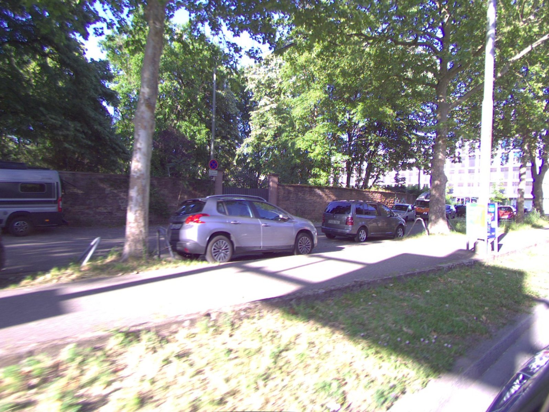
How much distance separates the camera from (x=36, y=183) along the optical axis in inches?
499

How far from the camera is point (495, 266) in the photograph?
737 cm

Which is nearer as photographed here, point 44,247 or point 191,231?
point 191,231

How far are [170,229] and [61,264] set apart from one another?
2430mm

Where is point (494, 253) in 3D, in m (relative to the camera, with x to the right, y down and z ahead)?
(4.95, 1.04, 8.01)

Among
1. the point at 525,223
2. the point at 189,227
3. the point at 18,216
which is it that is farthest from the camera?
the point at 525,223

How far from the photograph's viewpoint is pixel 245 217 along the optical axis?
7781 mm

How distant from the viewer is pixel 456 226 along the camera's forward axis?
674 inches

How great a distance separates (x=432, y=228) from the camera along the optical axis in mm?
14571

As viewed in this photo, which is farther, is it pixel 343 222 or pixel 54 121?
pixel 54 121

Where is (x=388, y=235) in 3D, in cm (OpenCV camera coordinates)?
(531, 133, 1636)

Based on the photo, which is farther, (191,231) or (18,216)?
(18,216)

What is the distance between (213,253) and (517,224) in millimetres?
19957

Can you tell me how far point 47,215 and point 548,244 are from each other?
17.8m

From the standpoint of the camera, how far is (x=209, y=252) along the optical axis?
7.11 meters

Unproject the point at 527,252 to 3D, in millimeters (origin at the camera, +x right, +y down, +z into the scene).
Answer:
(6677, 1180, 9449)

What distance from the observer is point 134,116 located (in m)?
6.50

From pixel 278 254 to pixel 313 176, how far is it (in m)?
19.6

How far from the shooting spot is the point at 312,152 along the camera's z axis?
25.8m

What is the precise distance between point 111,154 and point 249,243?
54.1 ft

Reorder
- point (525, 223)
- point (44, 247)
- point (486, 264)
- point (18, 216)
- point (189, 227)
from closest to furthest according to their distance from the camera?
point (189, 227), point (486, 264), point (44, 247), point (18, 216), point (525, 223)

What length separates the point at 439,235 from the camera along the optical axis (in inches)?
536

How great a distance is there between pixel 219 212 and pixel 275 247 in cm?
169
